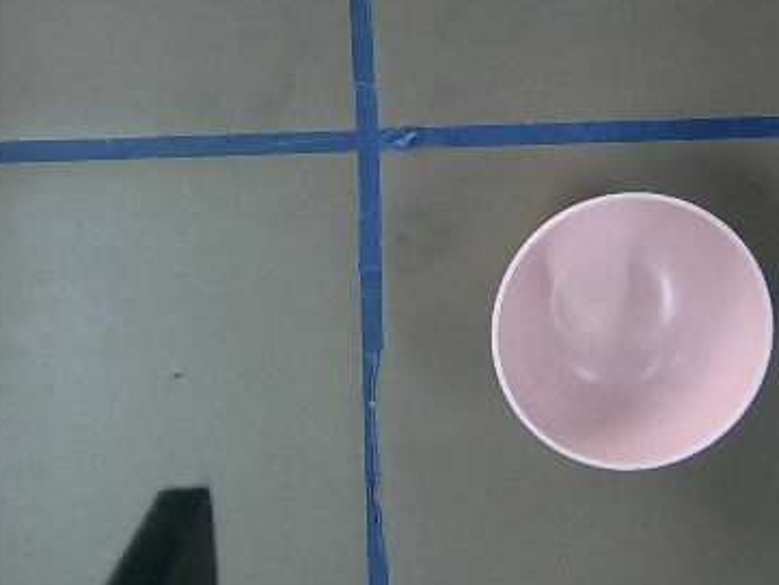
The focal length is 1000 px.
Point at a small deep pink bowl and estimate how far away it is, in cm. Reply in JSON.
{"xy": [629, 329], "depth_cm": 47.4}
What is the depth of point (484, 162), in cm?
46.5
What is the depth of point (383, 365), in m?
0.474
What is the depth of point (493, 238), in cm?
47.0
